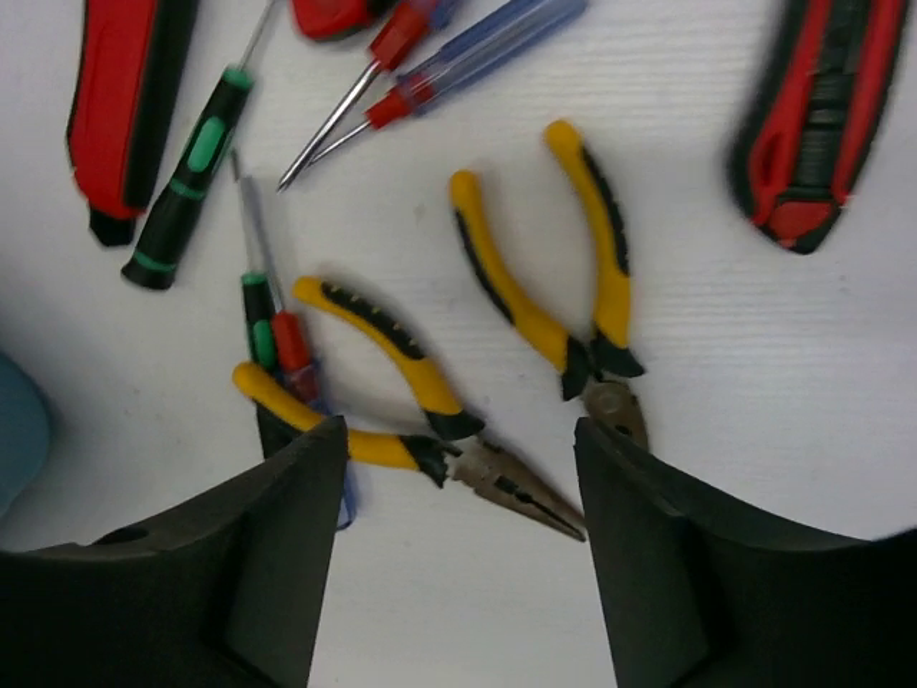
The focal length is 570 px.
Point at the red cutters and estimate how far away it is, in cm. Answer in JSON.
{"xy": [810, 116], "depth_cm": 16.9}
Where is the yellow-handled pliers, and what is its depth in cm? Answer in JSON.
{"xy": [409, 376], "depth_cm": 22.9}
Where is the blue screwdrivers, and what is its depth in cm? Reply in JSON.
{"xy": [487, 40], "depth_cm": 18.5}
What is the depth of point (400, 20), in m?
0.18
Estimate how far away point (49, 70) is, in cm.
22.7
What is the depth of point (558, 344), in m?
0.21
